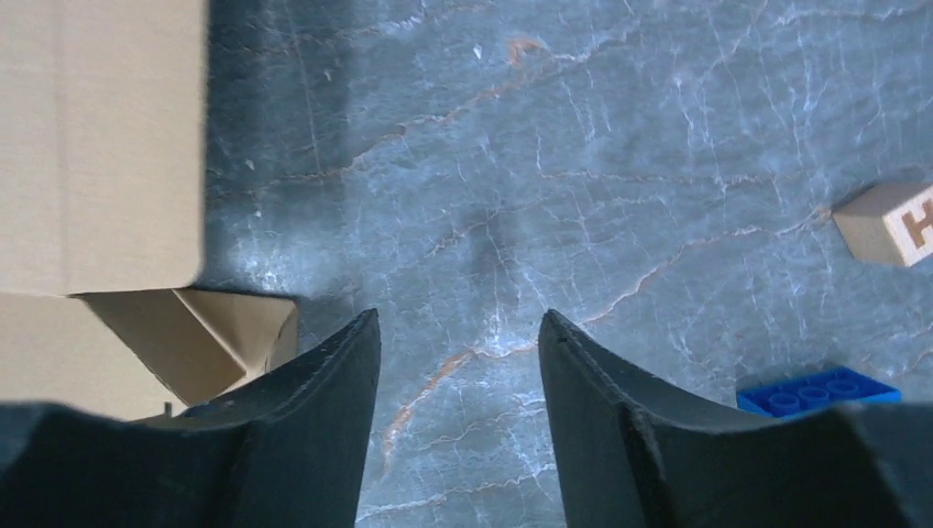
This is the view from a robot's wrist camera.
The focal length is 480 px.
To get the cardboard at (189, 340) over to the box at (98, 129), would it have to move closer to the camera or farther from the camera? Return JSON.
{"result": "closer"}
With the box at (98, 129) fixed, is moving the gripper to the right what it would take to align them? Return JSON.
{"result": false}
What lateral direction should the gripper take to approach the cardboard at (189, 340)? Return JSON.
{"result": "left"}
